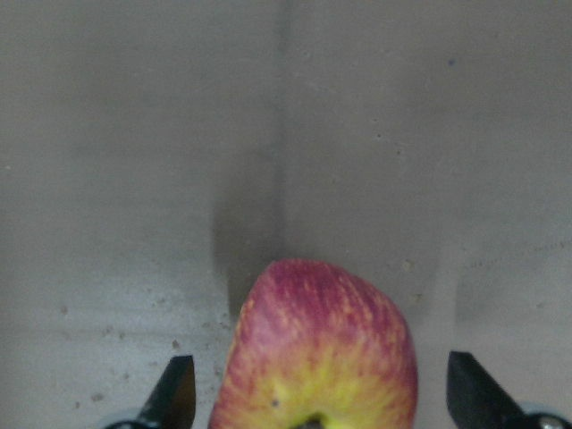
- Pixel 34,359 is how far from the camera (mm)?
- That's 161 millimetres.
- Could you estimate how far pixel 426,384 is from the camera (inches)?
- Roughly 6.4 inches.
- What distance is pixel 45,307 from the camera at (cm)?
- Depth: 15.7 centimetres.
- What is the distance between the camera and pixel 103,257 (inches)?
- It's 6.1 inches away.
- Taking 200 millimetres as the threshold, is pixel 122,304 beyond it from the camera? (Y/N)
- N
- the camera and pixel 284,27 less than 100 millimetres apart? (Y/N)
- N
